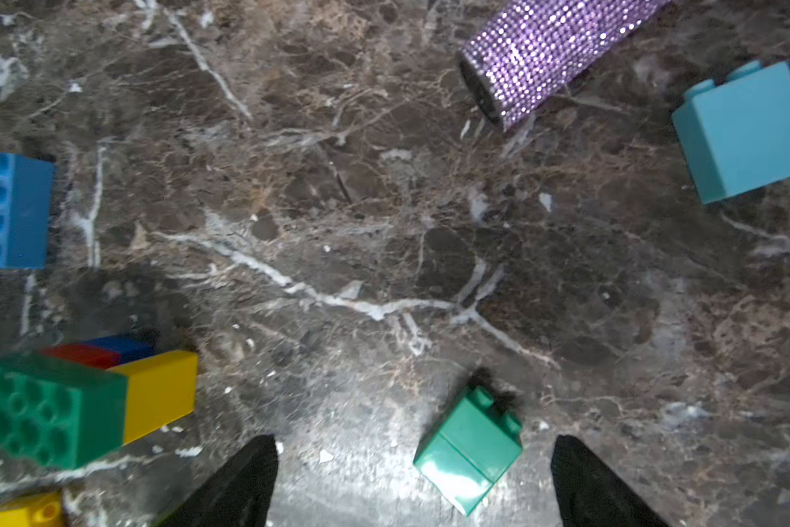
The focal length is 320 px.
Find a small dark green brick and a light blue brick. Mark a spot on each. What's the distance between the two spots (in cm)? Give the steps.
Small dark green brick: at (468, 448), depth ≈ 14.2 cm
Light blue brick: at (747, 130), depth ≈ 12.2 cm
Difference across the image ≈ 16.0 cm
Depth difference = 14.2 − 12.2 = 2.0 cm
Distance = √(difference across the image² + depth difference²) = √(16.0² + 2.0²) = 16.1 cm
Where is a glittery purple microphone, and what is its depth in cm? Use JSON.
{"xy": [567, 35], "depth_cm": 11.6}
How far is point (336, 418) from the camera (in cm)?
17.0
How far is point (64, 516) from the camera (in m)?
0.207
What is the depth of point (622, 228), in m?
0.143
